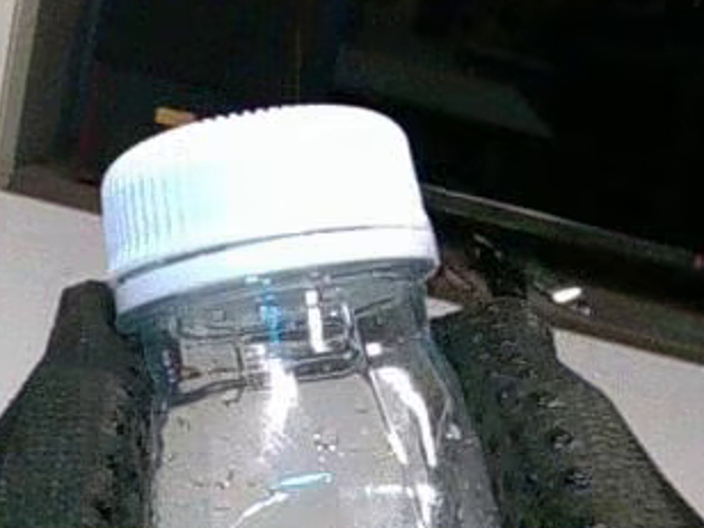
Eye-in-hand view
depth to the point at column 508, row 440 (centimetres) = 8.2
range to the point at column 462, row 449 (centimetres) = 8.6
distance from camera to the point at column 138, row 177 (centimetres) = 8.5
